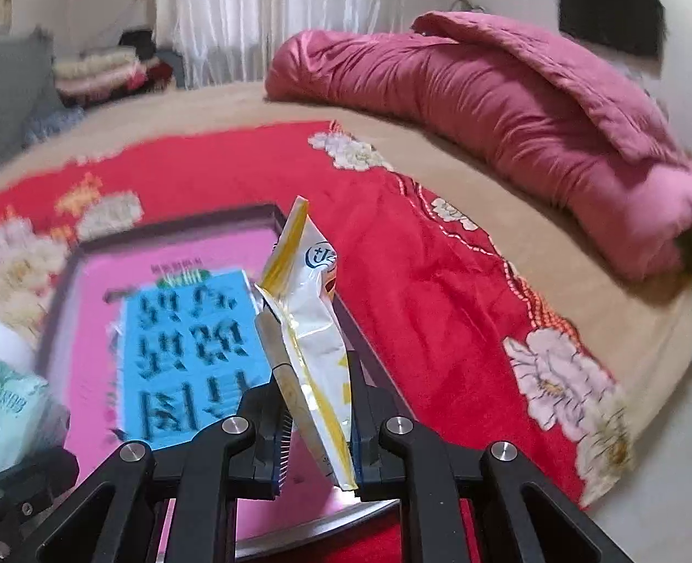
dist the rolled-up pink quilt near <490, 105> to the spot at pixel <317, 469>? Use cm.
Approximately 62.2 cm.
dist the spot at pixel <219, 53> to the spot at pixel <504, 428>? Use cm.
Approximately 295.1 cm.
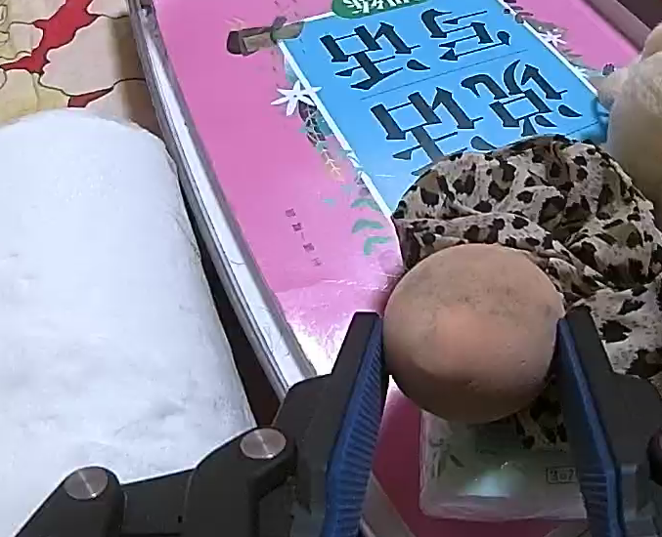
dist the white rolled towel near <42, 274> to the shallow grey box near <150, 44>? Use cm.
Approximately 14.5 cm.
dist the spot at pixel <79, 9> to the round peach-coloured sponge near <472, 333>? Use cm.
Approximately 27.6 cm.
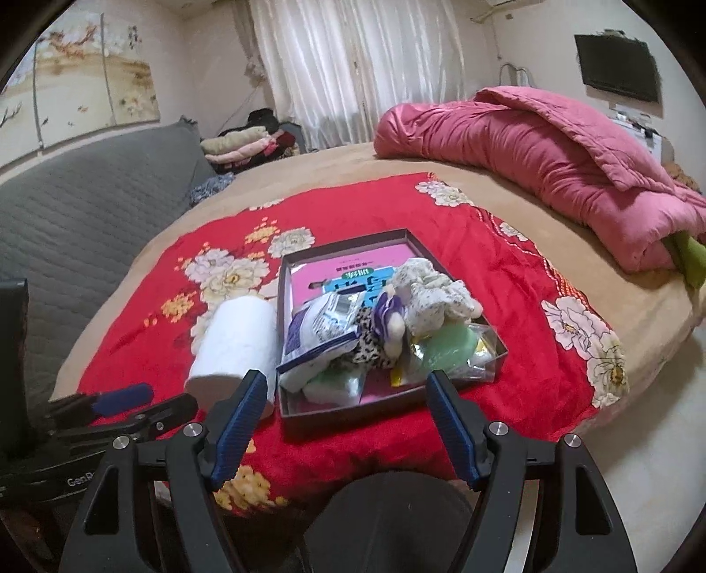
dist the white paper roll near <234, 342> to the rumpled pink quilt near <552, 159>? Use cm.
Approximately 74.4 cm.
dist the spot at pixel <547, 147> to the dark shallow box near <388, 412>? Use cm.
Approximately 70.7 cm.
